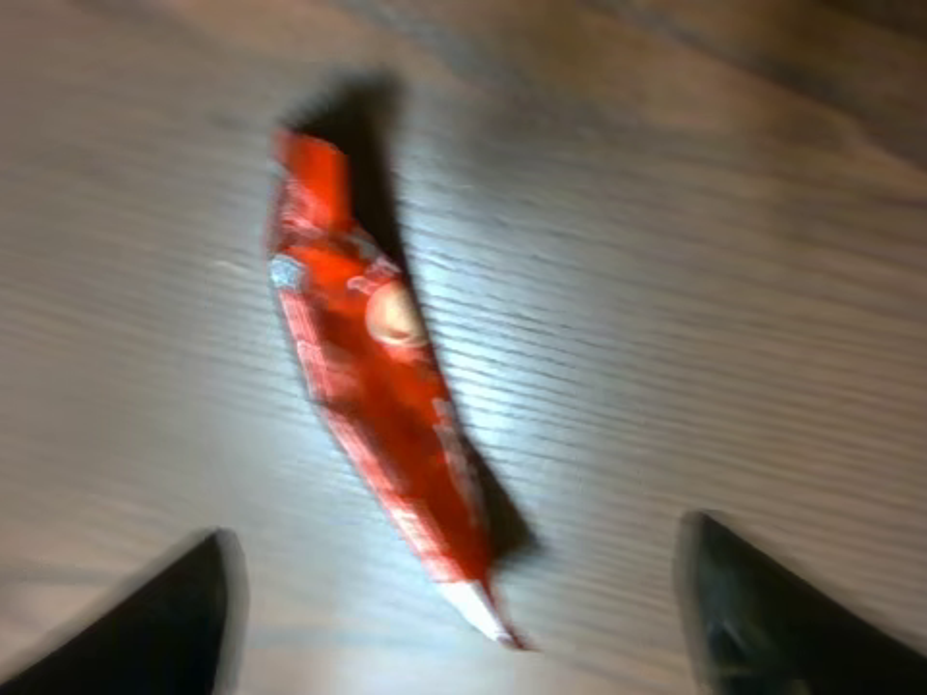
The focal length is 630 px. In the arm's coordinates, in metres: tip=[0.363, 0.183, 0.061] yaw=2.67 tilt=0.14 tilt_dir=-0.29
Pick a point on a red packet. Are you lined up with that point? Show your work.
Red packet: at (377, 385)
Going straight down, the gripper lands at: (488, 358)
Error right in the image ≈ -0.024 m
Error up in the image ≈ -0.001 m
Image right, in the arm's axes = (cos(yaw), sin(yaw)) = (cos(2.67), sin(2.67)) = (-0.891, 0.454)
Image up, in the arm's axes = (-sin(yaw), cos(yaw)) = (-0.454, -0.891)
Move = error right × image right + error up × image up = -0.024 × (-0.891, 0.454) + (-0.001) × (-0.454, -0.891) = (0.022, -0.010) m
Goal = tip + move = (0.363, 0.183) + (0.022, -0.010) = (0.385, 0.173) m
Distance to move = √(0.022² + (-0.010)²) = 0.024 m
Lined up (within 0.02 m)? 0.024 ≥ 0.02, so no
